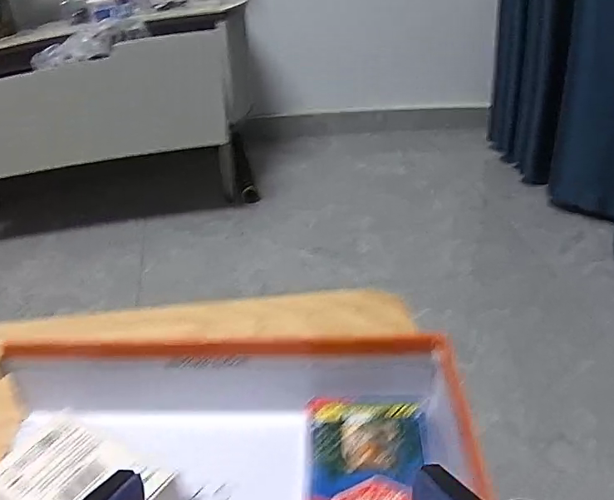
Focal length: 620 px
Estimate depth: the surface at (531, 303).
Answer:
About 106.3 cm.
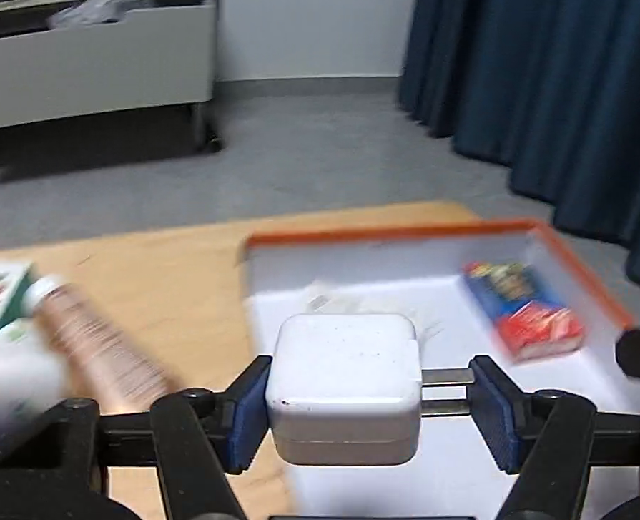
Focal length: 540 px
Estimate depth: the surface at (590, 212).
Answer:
About 120.3 cm.
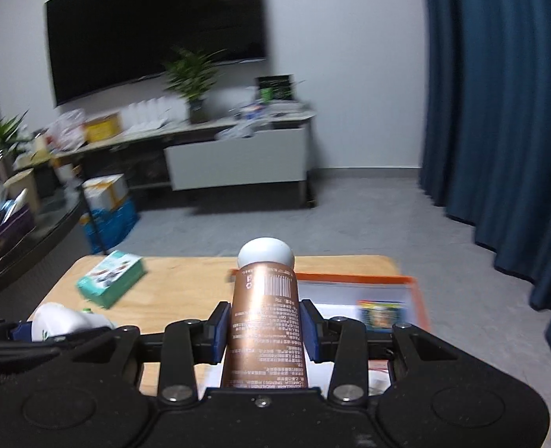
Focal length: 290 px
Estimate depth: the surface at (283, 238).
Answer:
About 123.0 cm.
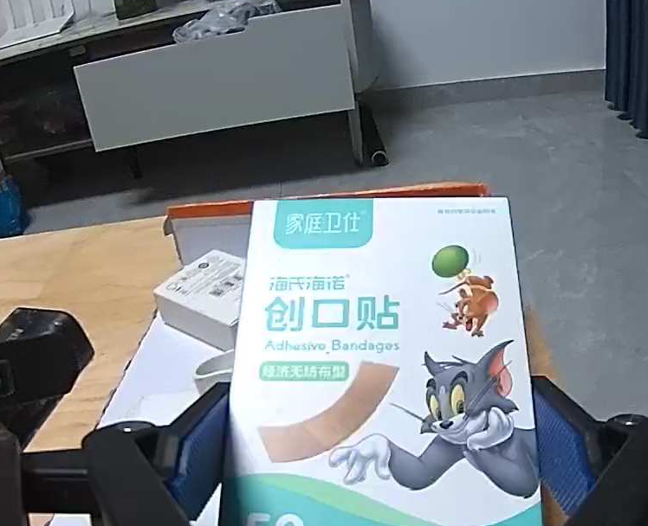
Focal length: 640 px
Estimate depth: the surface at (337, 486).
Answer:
About 11.7 cm.
